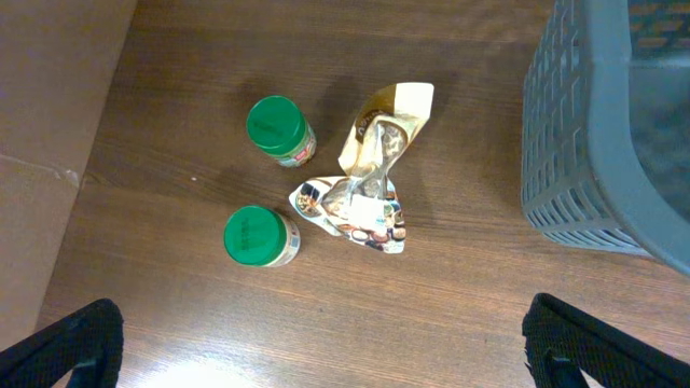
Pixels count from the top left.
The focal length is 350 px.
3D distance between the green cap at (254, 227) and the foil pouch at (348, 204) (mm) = 107
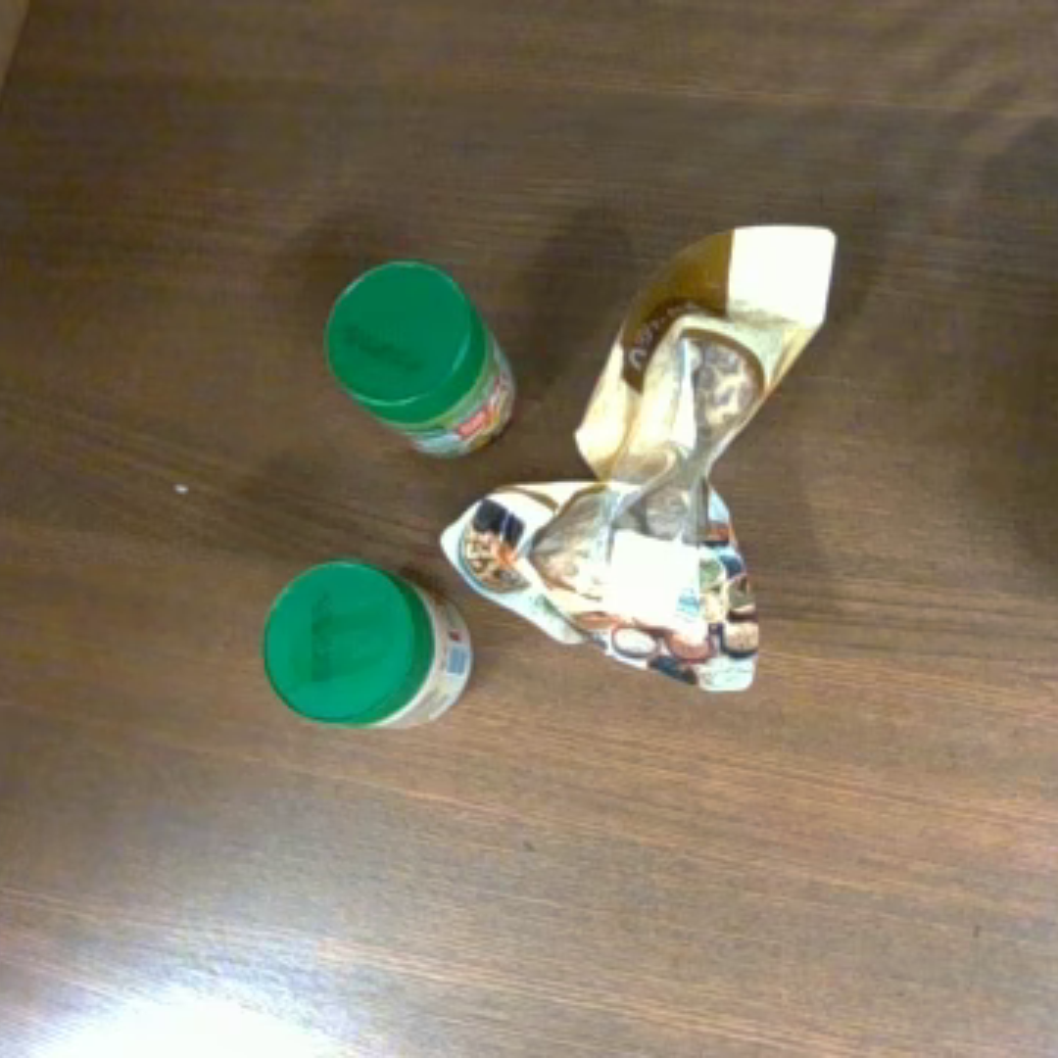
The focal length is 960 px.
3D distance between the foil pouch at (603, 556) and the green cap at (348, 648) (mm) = 110
